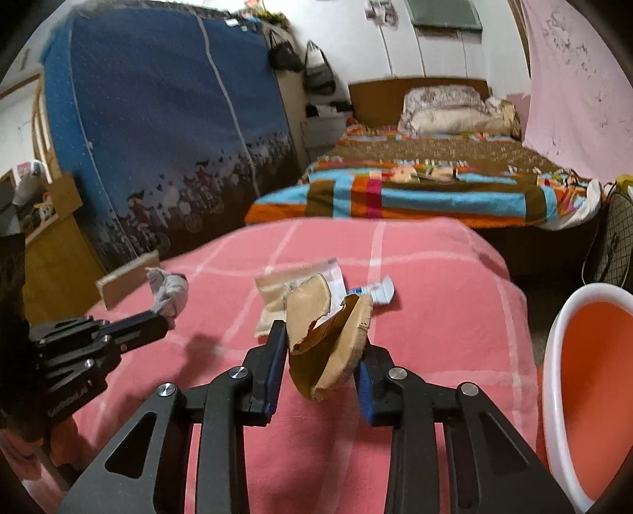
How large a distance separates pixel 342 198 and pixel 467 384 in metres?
0.582

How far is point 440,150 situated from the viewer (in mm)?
1075

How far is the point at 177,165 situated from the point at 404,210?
34.08 inches

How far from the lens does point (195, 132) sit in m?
0.878

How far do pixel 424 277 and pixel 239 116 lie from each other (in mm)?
1361

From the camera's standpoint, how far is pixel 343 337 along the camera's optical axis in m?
0.093

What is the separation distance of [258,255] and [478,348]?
23.6cm

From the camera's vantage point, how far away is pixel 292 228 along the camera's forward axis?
0.303m

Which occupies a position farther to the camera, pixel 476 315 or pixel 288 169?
pixel 288 169

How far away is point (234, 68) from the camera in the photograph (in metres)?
1.039

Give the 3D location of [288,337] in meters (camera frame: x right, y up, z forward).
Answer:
(-0.012, -0.033, 0.106)

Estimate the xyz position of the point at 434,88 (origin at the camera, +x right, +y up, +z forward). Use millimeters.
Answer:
(1030, 1497, 1480)

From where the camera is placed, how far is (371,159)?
3.387ft

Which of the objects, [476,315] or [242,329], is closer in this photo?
[476,315]

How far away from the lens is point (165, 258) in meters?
0.813

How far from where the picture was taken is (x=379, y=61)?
1.724m

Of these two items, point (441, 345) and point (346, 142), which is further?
point (346, 142)

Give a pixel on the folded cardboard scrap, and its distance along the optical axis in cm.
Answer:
(328, 340), 9.8 cm
